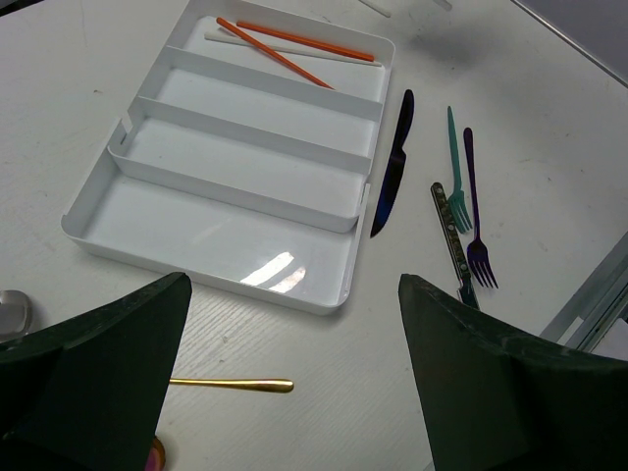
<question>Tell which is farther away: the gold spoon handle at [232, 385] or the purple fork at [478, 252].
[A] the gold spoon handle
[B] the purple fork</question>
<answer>B</answer>
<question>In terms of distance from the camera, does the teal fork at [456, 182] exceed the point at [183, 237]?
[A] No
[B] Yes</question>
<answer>B</answer>
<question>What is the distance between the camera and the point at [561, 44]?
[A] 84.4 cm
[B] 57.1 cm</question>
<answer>B</answer>
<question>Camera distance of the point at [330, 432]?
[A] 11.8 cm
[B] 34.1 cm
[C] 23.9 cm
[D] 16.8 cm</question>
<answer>B</answer>
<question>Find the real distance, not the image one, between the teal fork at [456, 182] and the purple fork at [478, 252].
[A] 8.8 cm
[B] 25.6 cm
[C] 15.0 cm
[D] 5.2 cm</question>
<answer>A</answer>
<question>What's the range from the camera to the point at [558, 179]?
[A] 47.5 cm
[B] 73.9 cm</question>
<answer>A</answer>
